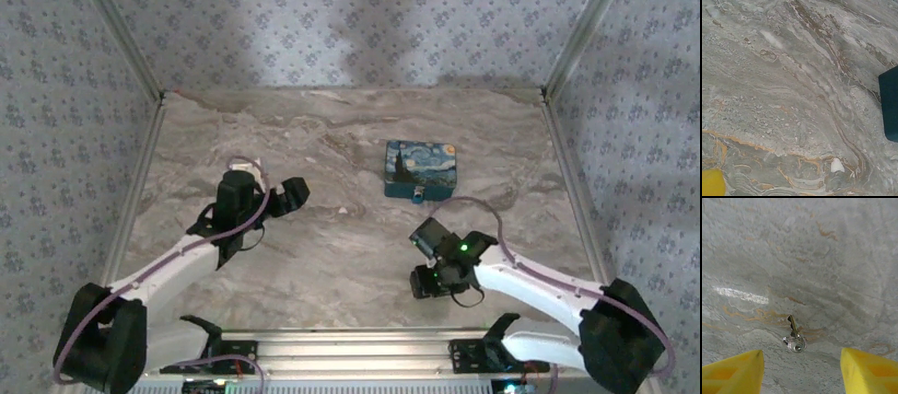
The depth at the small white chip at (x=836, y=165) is 25 cm.
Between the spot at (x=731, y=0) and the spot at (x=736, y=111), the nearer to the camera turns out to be the spot at (x=736, y=111).
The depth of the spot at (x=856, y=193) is 25 cm.
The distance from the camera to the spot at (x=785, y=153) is 23 cm.
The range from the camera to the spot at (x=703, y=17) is 24 cm.
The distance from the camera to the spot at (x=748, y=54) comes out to 25 cm.
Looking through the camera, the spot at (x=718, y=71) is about 22 cm away.
